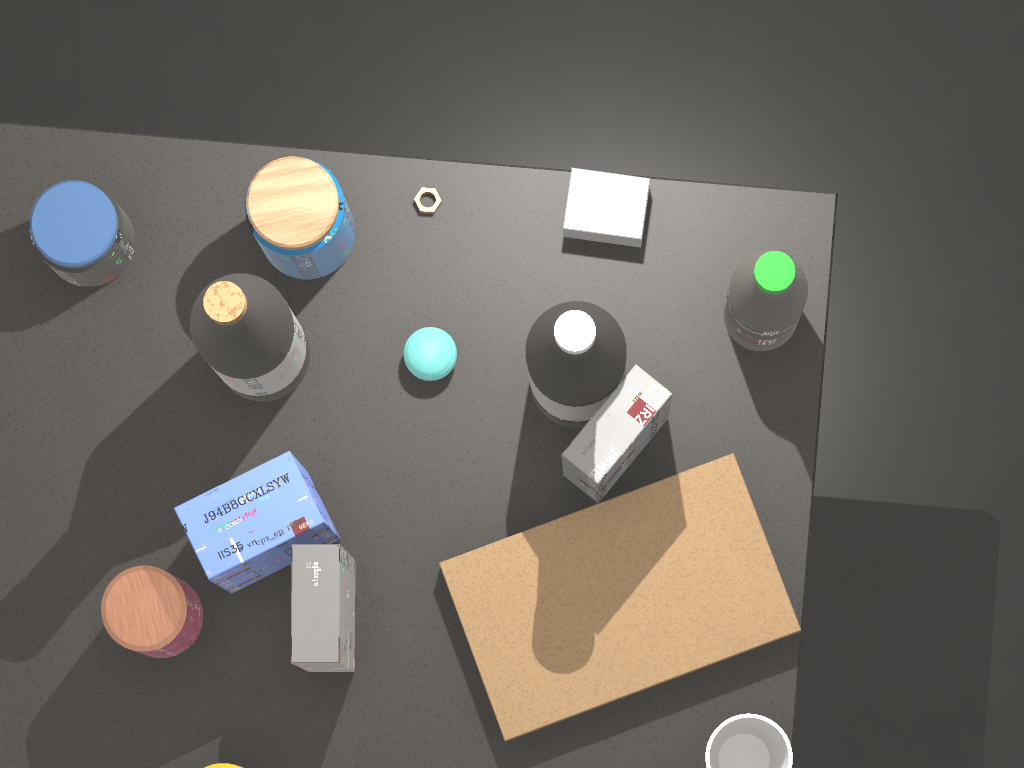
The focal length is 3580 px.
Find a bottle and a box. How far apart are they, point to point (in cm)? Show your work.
Bottle: at (765, 300), depth: about 268.7 cm
Box: at (606, 207), depth: about 284.0 cm
Offset across the image: about 13.9 cm
Depth offset = 284.0 - 268.7 = 15.3 cm
Total distance = sqrt(offset across the image^2 + depth offset^2) = sqrt(13.9^2 + 15.3^2) = 20.7 cm
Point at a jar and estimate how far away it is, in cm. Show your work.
Pixel: (82, 233)
Edges: (49, 265), (114, 200)
Size in the image = sqrt((114 - 49)^2 + (265 - 200)^2) = 92 px
Physical size: about 7.2 cm
Depth = focal length * physical size / size in the image = 3580 * 7.2 / 92 = 280.2 cm
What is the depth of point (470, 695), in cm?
283.9
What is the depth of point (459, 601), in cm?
281.5
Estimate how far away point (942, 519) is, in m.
3.671
